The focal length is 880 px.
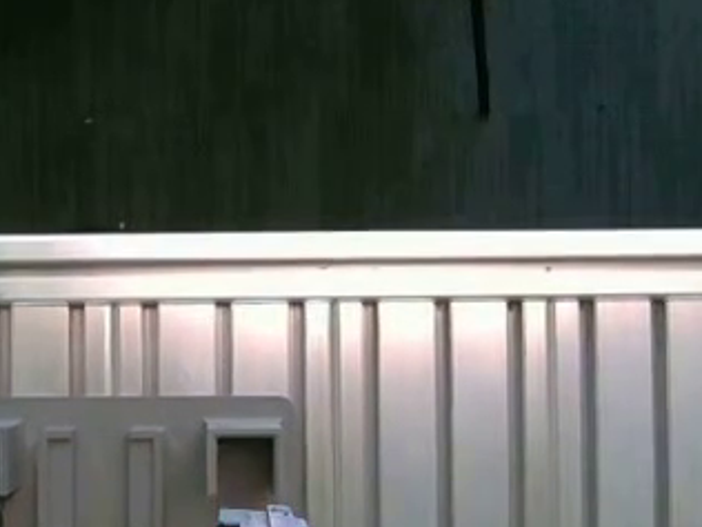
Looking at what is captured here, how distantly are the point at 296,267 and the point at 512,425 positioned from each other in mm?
145

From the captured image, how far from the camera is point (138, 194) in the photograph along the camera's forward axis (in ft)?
4.196

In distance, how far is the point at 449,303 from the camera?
19.37 inches

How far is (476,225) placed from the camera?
4.425 feet

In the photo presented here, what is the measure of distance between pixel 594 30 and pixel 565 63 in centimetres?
6.8

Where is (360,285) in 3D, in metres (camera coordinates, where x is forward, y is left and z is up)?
(0.485, -0.004, -0.013)

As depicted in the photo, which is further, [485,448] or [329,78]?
[329,78]

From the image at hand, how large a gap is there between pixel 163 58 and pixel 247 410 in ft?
3.131

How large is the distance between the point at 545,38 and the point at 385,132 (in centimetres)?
28.0

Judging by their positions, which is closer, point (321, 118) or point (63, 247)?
point (63, 247)

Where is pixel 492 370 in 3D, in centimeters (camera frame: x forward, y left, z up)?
(49.0, -7.6, -5.9)

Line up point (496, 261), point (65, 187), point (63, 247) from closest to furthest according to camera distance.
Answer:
point (63, 247) → point (496, 261) → point (65, 187)

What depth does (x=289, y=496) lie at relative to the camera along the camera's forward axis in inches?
18.27

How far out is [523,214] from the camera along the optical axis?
136.1 centimetres

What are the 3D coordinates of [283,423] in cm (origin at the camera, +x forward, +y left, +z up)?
(45.2, 3.5, -8.3)

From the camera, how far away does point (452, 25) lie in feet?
4.511

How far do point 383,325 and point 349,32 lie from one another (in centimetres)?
94.5

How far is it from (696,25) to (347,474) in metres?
1.188

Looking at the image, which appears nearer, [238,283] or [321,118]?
[238,283]

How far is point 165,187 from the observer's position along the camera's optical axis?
4.218 ft

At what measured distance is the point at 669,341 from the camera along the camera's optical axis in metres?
0.505

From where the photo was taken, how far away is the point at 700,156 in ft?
4.639

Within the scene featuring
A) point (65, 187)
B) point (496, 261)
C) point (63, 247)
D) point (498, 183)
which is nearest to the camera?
point (63, 247)
